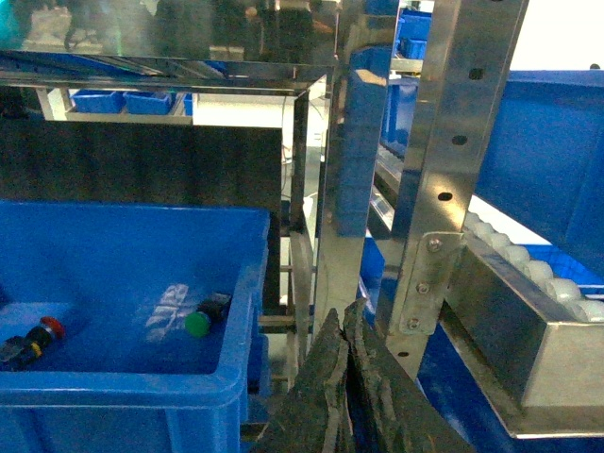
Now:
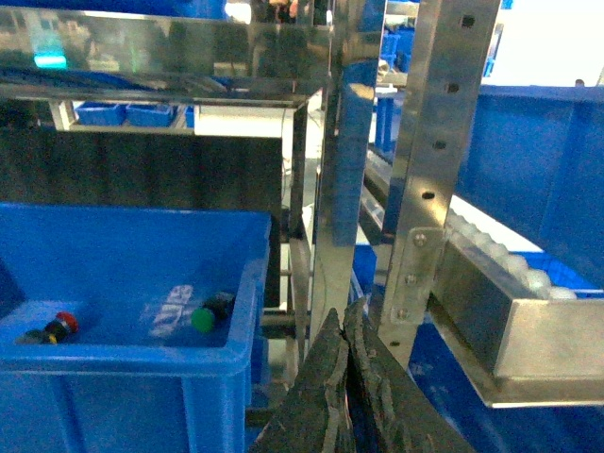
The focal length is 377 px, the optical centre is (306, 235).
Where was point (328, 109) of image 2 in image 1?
[334, 97]
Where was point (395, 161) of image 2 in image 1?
[408, 156]
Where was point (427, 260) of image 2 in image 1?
[442, 266]
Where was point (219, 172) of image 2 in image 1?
[214, 165]
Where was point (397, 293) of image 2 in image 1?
[408, 301]
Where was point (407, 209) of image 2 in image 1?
[421, 211]
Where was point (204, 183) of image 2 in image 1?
[198, 177]
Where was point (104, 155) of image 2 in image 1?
[92, 146]
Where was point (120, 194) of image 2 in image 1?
[108, 189]
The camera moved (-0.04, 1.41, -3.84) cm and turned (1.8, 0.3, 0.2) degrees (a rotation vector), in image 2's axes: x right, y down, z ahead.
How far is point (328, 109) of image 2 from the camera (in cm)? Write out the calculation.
In image 1: (334, 97)
Lens distortion: small
Without the rotation = (334, 97) rotated by (-1.8, -0.3, -0.2) degrees = (331, 110)
Shift in x = 331 − 328 = 3 px, too small to triangulate
Depth ≈ 29.5 cm
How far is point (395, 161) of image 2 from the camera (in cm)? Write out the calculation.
In image 1: (408, 156)
Lens distortion: small
Without the rotation = (408, 156) rotated by (-1.8, -0.3, -0.2) degrees = (405, 168)
Shift in x = 405 − 395 = 10 px
Pixels from centre = 405 − 306 = 99 px
Depth = (focal length × move right − pixels from centre × move ahead) ÷ shift = (377 × (-0.04) − 99 × (-3.84)) ÷ 10 = (-15.08 − (-380.16)) ÷ 10 = 365.08 ÷ 10 = 36.5 cm
